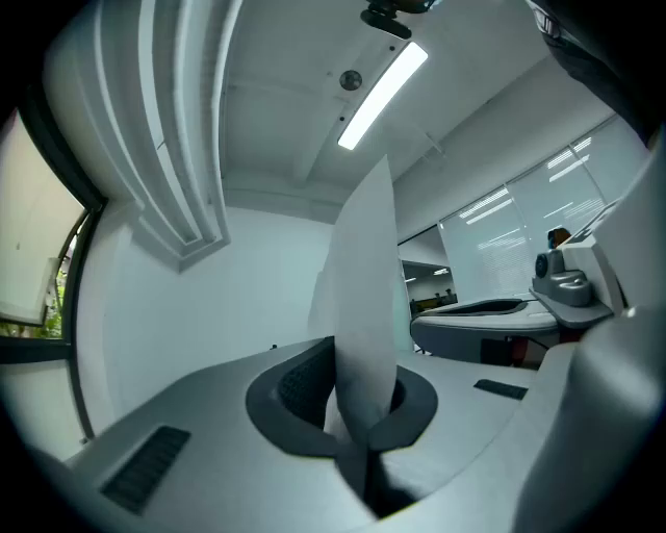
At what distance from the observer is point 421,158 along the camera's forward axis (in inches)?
97.65

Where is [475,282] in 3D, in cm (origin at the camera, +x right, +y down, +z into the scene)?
(202.3, 26.0, 181.3)

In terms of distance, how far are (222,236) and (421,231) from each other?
10.293ft

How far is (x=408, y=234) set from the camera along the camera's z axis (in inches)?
113.44

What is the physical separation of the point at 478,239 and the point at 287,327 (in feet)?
9.419

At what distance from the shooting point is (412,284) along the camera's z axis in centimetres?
404.9

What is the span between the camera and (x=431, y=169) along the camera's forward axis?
2344 millimetres

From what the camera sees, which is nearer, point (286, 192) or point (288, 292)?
point (288, 292)

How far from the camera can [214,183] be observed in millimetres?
935

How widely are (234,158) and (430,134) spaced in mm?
3269

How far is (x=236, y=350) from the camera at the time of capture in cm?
142.6

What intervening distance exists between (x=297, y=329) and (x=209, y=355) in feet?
3.402

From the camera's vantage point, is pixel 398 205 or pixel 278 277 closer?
pixel 278 277

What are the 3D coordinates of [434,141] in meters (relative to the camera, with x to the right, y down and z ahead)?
(1.714, -2.121, 2.007)

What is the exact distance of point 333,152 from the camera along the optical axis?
92.91 inches

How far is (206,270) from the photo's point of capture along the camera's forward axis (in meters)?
1.531

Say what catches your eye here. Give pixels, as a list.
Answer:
- sheet [364,292]
